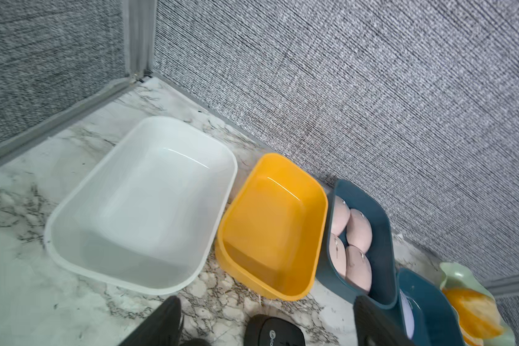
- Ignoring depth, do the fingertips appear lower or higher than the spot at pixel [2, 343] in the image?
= higher
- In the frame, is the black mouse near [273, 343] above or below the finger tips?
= below
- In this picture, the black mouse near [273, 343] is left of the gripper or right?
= right
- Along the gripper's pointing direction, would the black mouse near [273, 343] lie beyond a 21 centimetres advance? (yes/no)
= no
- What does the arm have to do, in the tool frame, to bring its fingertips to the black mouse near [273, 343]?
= right: 1.3 centimetres, down: 20.2 centimetres, forward: 9.2 centimetres
